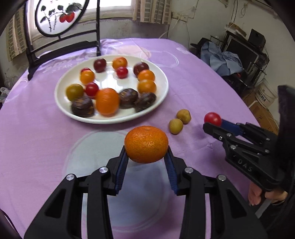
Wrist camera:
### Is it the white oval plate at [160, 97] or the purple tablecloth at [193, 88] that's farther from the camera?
The purple tablecloth.

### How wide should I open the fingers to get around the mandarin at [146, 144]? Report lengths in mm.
41 millimetres.

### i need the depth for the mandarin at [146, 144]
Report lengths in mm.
94 millimetres.

